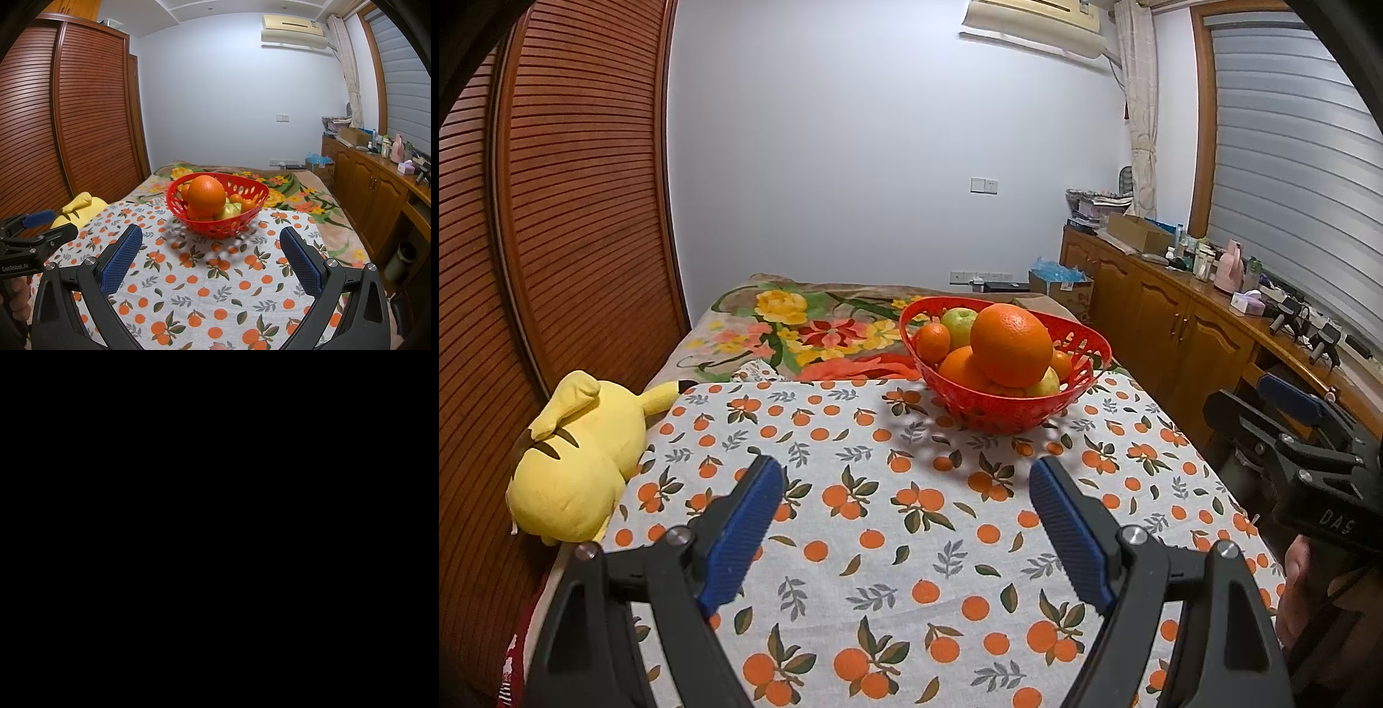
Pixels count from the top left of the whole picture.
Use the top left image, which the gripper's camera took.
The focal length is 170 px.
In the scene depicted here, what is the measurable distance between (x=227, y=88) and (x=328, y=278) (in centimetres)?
220.8

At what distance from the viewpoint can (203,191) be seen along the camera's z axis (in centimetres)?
31.0

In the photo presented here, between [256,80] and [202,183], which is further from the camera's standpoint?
[256,80]

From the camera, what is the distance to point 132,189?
1332 millimetres

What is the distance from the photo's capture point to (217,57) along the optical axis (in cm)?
173.4

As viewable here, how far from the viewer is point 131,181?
4.290 ft

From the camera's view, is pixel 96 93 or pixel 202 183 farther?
pixel 96 93

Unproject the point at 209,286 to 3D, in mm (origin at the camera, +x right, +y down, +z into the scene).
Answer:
(-3, 191, 247)

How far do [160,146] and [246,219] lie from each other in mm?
2348

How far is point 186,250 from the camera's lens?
1.110ft

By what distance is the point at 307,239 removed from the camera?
0.317 meters

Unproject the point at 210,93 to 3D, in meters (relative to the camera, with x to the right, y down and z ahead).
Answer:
(-0.014, -1.107, 1.965)

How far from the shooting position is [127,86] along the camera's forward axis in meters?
1.119

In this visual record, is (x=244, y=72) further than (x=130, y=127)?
Yes

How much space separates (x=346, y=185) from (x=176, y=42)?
2758 millimetres

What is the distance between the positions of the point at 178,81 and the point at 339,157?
2.235m

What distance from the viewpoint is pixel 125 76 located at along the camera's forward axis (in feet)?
3.481
